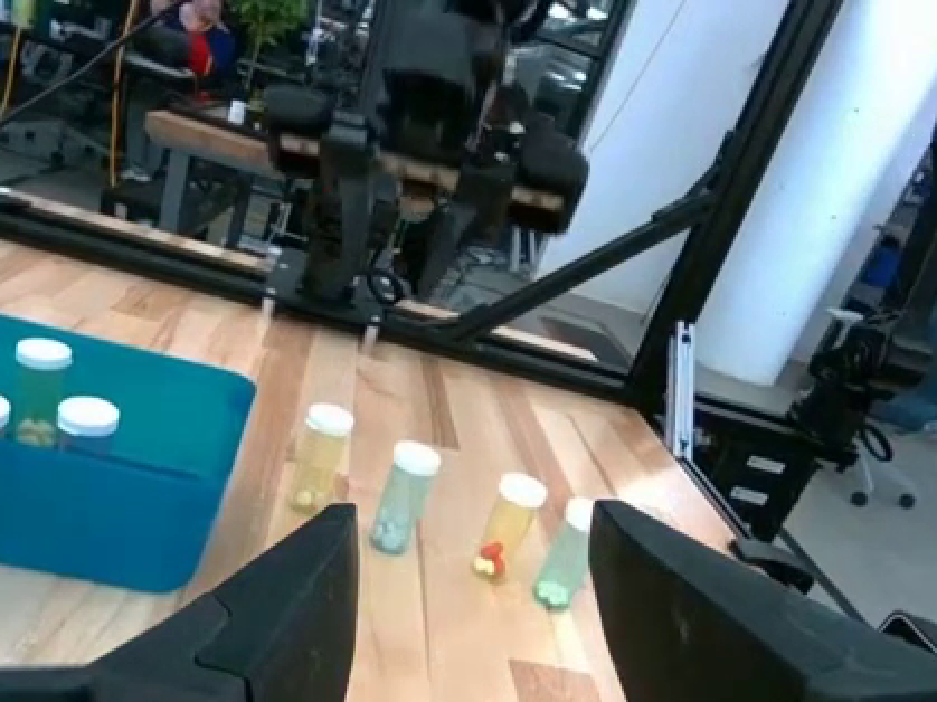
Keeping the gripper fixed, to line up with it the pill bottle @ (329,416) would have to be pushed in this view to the right.
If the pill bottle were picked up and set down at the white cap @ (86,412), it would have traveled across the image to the left.
